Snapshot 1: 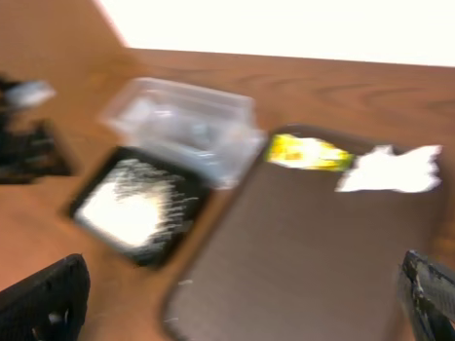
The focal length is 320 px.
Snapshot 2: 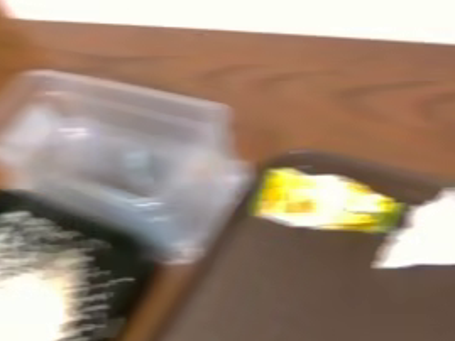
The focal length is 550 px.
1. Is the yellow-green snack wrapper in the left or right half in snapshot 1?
right
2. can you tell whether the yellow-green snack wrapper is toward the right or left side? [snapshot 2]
right
